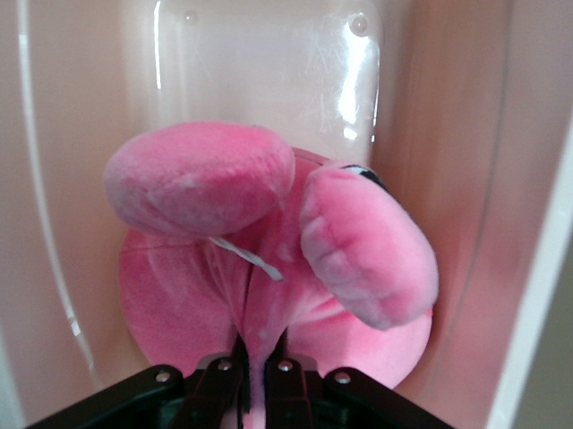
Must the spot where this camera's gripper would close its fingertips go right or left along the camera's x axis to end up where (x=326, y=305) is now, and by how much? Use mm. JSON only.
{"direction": "right", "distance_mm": 26}

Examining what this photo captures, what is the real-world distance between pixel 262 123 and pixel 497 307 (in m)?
0.182

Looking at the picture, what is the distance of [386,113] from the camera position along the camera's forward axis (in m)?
0.246

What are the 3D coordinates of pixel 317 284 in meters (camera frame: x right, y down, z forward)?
(0.011, 0.027, 0.135)

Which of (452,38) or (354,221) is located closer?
(354,221)

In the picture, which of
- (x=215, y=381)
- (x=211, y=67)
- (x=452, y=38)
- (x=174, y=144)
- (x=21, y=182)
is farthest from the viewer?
(x=211, y=67)

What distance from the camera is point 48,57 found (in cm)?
17.7

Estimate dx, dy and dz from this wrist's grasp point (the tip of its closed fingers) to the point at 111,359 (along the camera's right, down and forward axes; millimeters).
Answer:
(-103, 33, 57)

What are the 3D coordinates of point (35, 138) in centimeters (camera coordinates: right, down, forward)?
(-12.7, -3.9, 17.2)

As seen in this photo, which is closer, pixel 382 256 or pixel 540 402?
pixel 382 256

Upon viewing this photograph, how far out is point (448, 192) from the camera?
0.654 ft

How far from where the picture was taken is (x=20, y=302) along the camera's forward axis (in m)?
0.163

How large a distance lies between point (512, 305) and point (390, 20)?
0.191 meters

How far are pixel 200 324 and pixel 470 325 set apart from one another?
13.5cm

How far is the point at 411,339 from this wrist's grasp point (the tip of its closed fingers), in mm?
75

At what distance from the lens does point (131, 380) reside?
109 mm

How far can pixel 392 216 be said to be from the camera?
4.99 inches

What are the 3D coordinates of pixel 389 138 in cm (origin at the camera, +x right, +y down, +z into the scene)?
(7.2, -5.6, 25.0)

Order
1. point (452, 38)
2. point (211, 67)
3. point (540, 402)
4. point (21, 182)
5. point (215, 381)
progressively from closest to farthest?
1. point (215, 381)
2. point (21, 182)
3. point (452, 38)
4. point (211, 67)
5. point (540, 402)

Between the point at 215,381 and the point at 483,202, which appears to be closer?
the point at 215,381

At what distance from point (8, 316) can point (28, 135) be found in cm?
8.7

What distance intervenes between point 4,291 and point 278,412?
14.4 cm

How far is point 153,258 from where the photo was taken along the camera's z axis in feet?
0.507

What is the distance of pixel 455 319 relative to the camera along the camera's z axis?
19.0cm

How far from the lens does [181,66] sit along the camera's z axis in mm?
235

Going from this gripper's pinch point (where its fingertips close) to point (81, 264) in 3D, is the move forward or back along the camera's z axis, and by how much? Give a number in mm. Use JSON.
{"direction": "forward", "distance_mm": 34}

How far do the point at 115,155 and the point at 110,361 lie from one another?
0.514ft
